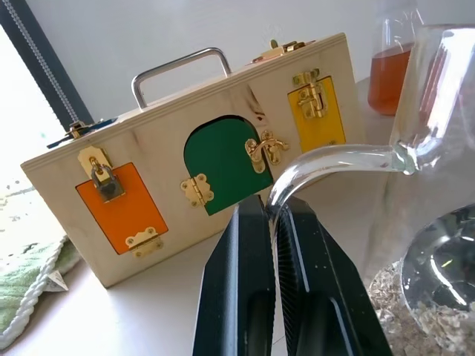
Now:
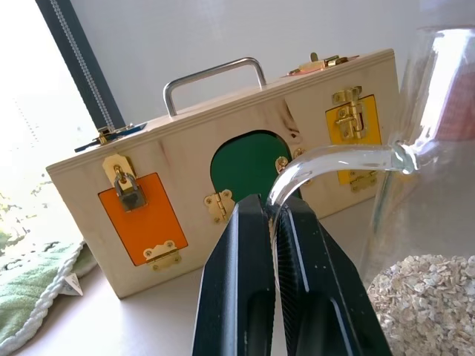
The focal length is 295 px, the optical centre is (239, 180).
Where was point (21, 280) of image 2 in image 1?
[2, 282]
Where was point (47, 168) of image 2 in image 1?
[21, 165]
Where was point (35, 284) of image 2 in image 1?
[17, 284]
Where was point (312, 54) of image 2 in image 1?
[272, 41]
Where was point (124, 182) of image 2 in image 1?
[101, 173]
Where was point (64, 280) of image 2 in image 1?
[47, 278]
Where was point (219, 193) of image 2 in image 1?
[194, 178]
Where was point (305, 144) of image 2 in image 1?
[271, 126]
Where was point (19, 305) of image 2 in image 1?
[3, 305]
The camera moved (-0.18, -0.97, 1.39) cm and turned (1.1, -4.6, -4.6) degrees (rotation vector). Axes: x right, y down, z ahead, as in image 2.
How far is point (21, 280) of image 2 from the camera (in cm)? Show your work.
In image 1: (2, 282)
Lens distortion: too large to triangulate
Depth ≈ 25.6 cm
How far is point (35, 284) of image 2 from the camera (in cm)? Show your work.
In image 1: (17, 284)
Lens distortion: small
With the camera's turn undone = (17, 284) rotated by (-1.1, 4.6, 4.6) degrees = (44, 268)
Shift in y = 268 - 284 = -16 px
Pixels from centre = 268 - 180 = 88 px
Depth = (focal length · move down - pixels from centre · move ahead) / shift = (295 · (-0.97) - 88 · 1.39) / (-16) = (-286.15 - 122.32) / (-16) = -408.47 / (-16) = 25.5 cm
